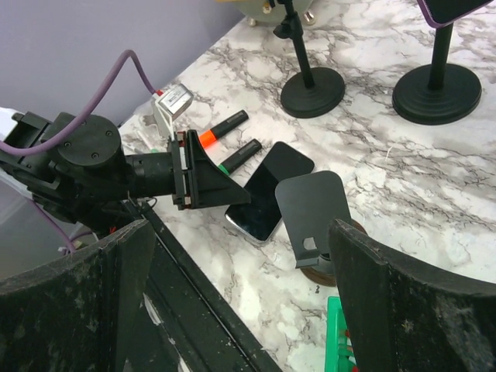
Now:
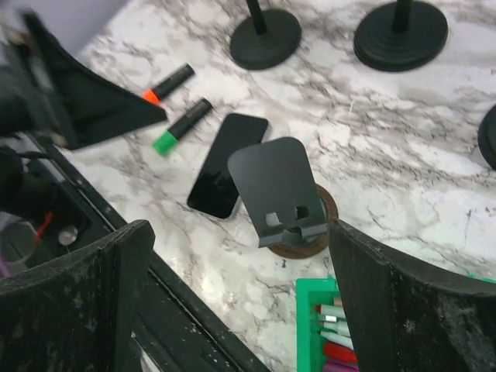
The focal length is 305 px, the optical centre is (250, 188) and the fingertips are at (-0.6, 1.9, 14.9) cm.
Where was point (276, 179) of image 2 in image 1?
[316, 207]
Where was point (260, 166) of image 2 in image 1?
[302, 193]
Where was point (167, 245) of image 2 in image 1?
[211, 264]
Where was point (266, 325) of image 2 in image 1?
[297, 346]
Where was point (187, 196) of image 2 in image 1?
[232, 220]
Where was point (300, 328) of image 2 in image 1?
[328, 352]
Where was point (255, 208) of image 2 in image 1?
[295, 233]
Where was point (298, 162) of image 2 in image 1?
[336, 193]
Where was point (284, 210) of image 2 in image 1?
[320, 236]
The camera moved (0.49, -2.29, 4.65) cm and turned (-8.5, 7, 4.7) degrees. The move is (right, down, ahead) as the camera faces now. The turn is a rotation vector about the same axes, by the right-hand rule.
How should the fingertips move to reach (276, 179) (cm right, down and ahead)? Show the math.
Match in image 1: (316, 207)
Lens distortion: small
Corrected for the turn = (316, 207) rotated by (8.5, -7, -4.7) degrees = (277, 158)
Disparity in y = 158 - 179 = -21 px
Pixels from centre = 158 - 188 = -30 px
Depth = (focal length * move down - pixels from centre * move ahead) / disparity = (305 * (-2.29) - (-30) * 4.65) / (-21) = (-698.45 - (-139.5)) / (-21) = -558.95 / (-21) = 26.6 cm
Right of the camera = (x - centre x) * depth / focal length = (276 - 250) * 26.6 / 305 = 2.3 cm
Down from the camera = (y - centre y) * depth / focal length = (179 - 188) * 26.6 / 305 = -0.8 cm
Offset = (right, down, depth) - fingertips = (2.3, -0.8, 26.6) - (-0.6, 1.9, 14.9) = (2.9, -2.7, 11.7) cm
Would closing now pinch that exact spot? no
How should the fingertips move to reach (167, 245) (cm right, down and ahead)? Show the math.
Match in image 1: (211, 264)
Lens distortion: small
Corrected for the turn = (211, 264) rotated by (8.5, -7, -4.7) degrees = (178, 223)
Disparity in y = 223 - 245 = -22 px
Pixels from centre = 223 - 188 = 35 px
Depth = (focal length * move down - pixels from centre * move ahead) / disparity = (305 * (-2.29) - 35 * 4.65) / (-22) = (-698.45 - 162.75) / (-22) = -861.2 / (-22) = 39.1 cm
Right of the camera = (x - centre x) * depth / focal length = (167 - 250) * 39.1 / 305 = -10.6 cm
Down from the camera = (y - centre y) * depth / focal length = (245 - 188) * 39.1 / 305 = 7.3 cm
Offset = (right, down, depth) - fingertips = (-10.6, 7.3, 39.1) - (-0.6, 1.9, 14.9) = (-10.0, 5.4, 24.2) cm
Would closing now pinch that exact spot? no
